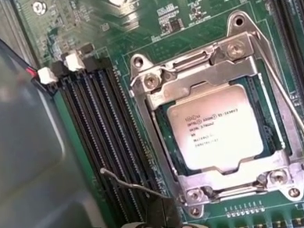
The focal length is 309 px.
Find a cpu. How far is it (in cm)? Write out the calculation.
Pixel: (219, 126)
Endpoints: (202, 94), (232, 170)
Apparent size = sqrt((232 - 202)^2 + (170 - 94)^2) = 82 px
True size ≈ 4.4 cm
Distance = focal length * true size / apparent size = 309 * 4.4 / 82 = 16.6 cm
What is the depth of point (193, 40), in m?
0.163
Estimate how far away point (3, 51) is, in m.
0.176
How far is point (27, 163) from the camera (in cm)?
16.9
